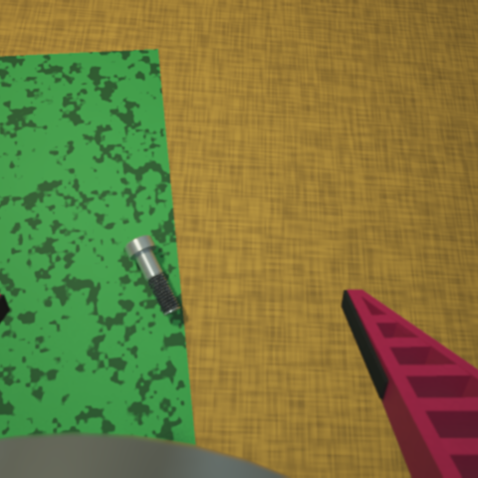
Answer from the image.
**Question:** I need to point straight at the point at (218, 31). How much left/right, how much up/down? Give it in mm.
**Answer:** Right: 10 mm / up: 60 mm.

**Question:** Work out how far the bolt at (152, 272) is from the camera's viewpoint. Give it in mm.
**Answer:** Around 196 mm.

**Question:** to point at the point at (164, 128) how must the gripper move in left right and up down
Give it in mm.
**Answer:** Left: 22 mm / up: 8 mm.

